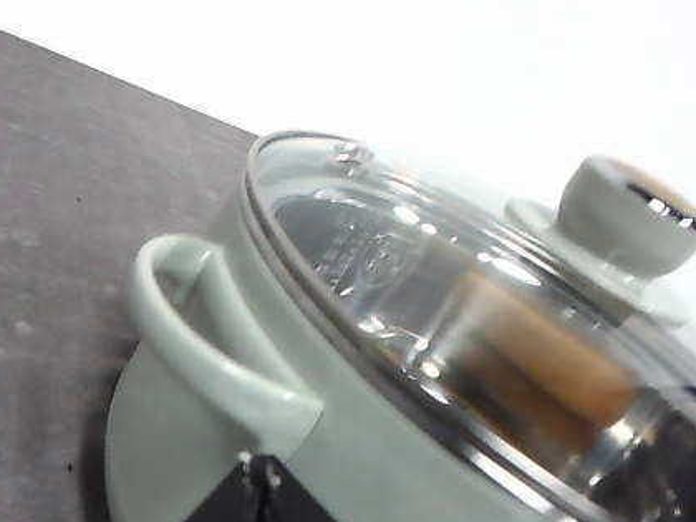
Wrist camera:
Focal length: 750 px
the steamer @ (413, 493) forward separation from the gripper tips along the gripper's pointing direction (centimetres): 4.0
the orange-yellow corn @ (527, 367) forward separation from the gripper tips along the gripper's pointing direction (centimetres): 17.8
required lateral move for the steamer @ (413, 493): right
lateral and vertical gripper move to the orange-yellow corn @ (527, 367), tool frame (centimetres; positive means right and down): 11.3, 5.5
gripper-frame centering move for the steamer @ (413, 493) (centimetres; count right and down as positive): 3.7, 2.8
